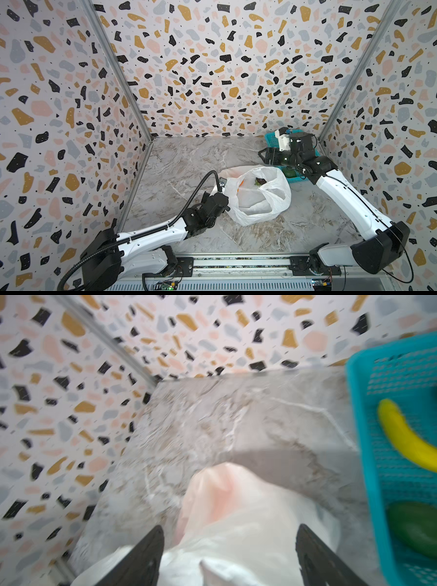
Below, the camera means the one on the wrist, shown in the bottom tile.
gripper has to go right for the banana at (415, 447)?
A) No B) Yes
B)
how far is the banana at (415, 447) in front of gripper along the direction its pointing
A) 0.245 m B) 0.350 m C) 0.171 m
C)
